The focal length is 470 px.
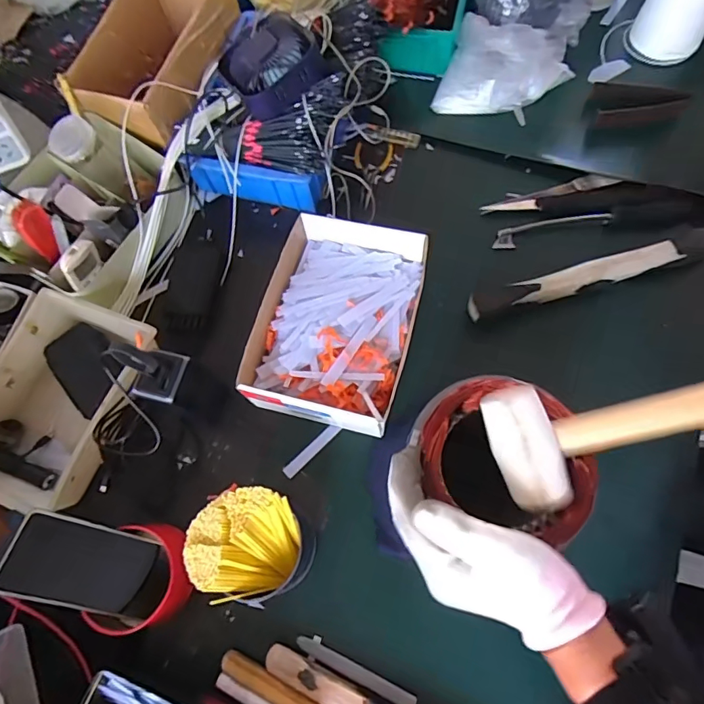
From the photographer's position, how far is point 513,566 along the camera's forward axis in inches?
11.58

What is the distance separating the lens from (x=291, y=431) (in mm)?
581

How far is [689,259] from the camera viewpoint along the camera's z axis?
59.8 cm

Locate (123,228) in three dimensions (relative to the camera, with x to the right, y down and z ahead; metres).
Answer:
(-0.302, -0.163, 0.616)

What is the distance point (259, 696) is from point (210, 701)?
4.8 centimetres

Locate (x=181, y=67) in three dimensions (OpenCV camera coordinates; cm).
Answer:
(-24.4, -40.8, 67.0)

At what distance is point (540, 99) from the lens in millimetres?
727

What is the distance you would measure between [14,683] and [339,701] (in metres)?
0.334

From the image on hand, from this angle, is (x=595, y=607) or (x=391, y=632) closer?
(x=595, y=607)

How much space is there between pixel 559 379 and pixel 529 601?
33.7 cm

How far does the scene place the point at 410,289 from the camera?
1.937ft

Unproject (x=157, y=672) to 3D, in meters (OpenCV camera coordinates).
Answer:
(-0.205, 0.338, 0.493)

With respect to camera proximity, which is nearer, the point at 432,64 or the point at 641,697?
the point at 641,697

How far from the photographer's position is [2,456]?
593 mm

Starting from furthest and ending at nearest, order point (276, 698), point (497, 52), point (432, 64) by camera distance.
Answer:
point (432, 64)
point (497, 52)
point (276, 698)

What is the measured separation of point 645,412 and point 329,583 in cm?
37.0

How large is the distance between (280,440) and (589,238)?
1.665 feet

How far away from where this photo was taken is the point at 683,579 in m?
0.763

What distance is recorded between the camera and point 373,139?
0.724m

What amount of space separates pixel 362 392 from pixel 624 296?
1.172 feet

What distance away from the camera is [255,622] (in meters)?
0.502

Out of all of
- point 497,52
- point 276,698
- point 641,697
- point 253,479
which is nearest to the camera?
point 641,697
